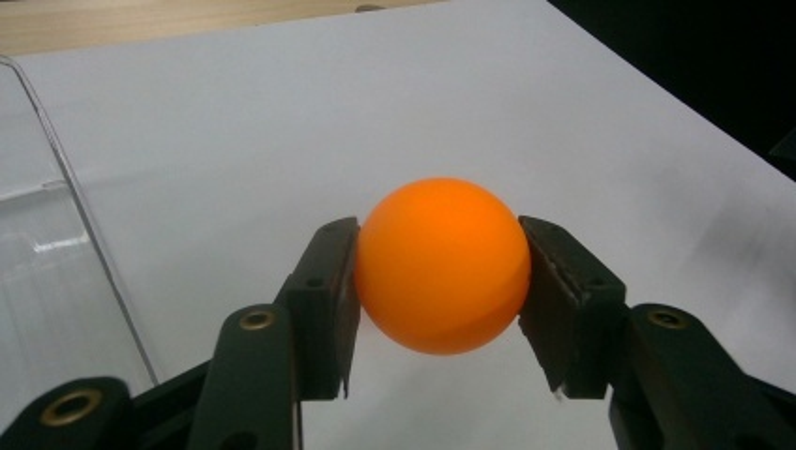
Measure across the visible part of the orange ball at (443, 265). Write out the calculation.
True size: about 3.3 cm
Endpoints: (443, 179), (443, 353)
Size in pixels = 353 - 179 = 174 px
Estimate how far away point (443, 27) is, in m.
0.434
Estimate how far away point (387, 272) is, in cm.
7.2
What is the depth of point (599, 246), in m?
0.302
